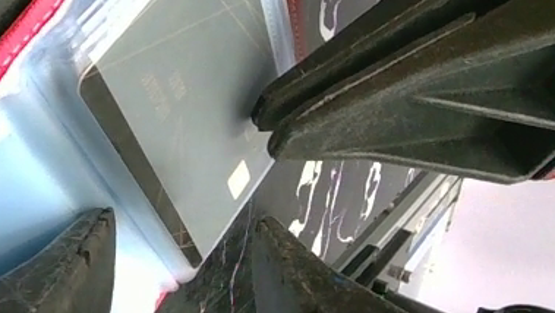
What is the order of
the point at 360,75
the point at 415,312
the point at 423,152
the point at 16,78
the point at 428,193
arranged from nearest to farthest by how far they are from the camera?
the point at 16,78
the point at 360,75
the point at 423,152
the point at 415,312
the point at 428,193

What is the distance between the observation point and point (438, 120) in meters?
0.177

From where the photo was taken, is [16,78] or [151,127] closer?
[16,78]

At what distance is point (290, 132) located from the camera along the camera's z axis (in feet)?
0.527

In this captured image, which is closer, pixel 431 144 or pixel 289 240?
pixel 289 240

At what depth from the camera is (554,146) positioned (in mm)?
186

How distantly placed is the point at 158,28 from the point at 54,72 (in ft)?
0.079

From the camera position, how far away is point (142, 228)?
0.509ft

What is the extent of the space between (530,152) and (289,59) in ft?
0.242

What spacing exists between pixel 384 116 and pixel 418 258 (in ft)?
1.572

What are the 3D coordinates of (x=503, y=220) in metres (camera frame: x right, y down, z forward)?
(0.225, 0.065, 0.679)

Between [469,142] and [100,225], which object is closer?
[100,225]

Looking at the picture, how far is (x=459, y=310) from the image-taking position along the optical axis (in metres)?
0.735

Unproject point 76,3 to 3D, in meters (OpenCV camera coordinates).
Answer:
(-0.037, -0.028, 0.113)

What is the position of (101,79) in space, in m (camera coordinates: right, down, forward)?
(-0.033, -0.014, 0.114)

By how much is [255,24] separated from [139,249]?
64mm

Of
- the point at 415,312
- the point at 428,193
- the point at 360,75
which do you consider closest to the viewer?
the point at 360,75

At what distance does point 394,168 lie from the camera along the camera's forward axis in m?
0.420

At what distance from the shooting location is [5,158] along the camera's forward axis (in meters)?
0.110

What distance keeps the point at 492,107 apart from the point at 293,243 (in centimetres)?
7.4

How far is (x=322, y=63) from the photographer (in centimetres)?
16.3

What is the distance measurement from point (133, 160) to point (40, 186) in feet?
0.070

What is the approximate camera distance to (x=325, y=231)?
32.8 centimetres
